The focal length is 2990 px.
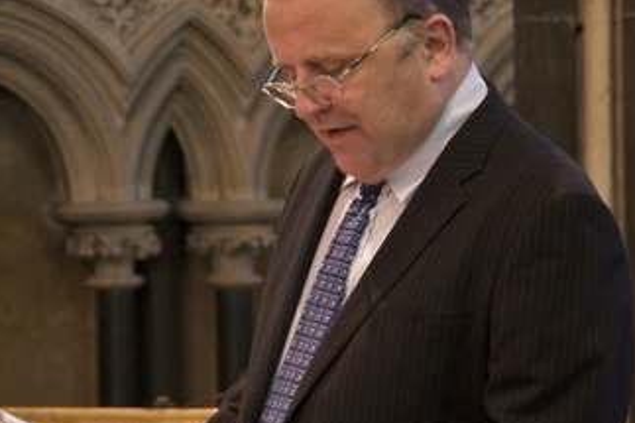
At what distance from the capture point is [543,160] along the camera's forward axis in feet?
8.89

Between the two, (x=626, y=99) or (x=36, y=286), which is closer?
(x=626, y=99)

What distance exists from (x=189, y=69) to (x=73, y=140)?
0.50 m

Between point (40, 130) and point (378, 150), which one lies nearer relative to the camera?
point (378, 150)

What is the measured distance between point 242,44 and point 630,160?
16.5ft

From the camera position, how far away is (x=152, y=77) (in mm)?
10881

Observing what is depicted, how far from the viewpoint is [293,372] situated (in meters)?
2.97

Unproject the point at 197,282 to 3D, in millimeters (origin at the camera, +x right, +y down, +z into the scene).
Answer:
(-468, 276, 11688)

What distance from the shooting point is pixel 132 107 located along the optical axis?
1089 centimetres

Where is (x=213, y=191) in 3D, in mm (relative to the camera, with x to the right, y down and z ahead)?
(-388, -73, 11157)

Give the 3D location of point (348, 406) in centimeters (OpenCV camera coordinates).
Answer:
(3, 18, 276)

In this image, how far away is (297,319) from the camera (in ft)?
10.0

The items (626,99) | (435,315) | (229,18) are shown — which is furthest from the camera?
(229,18)

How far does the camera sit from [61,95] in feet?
35.9

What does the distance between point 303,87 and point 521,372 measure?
393 millimetres

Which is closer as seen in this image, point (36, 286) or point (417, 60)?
point (417, 60)

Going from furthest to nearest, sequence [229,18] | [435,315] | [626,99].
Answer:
1. [229,18]
2. [626,99]
3. [435,315]

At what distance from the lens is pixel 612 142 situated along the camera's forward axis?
583cm

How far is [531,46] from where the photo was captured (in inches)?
228

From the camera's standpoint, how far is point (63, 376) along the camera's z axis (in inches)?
450

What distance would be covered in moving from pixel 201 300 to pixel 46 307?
63 cm

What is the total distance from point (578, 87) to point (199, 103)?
17.4 feet

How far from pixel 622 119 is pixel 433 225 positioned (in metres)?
3.10
